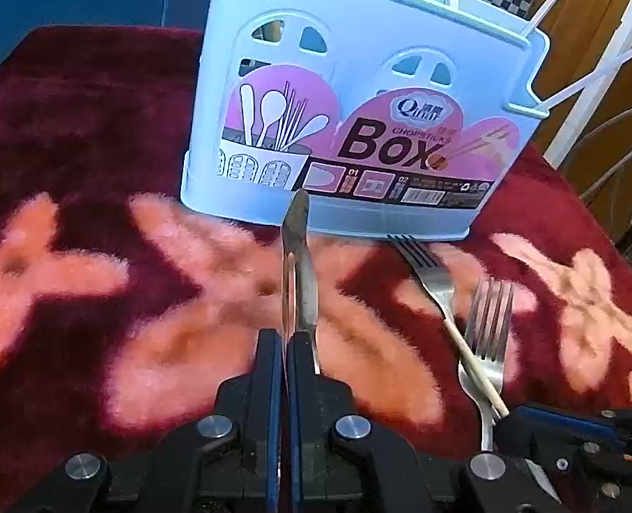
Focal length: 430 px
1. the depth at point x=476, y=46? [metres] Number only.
0.165
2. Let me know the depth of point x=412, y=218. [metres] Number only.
0.252
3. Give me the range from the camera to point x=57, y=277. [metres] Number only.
0.162
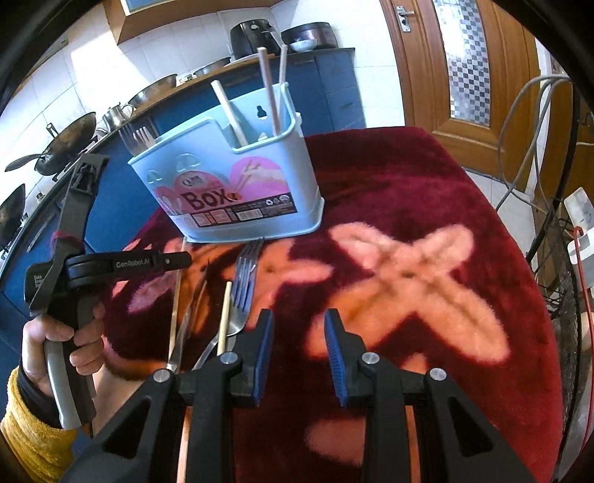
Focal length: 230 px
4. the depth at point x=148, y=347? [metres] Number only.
0.175
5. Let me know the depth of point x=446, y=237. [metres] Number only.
0.174
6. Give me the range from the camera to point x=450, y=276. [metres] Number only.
0.146
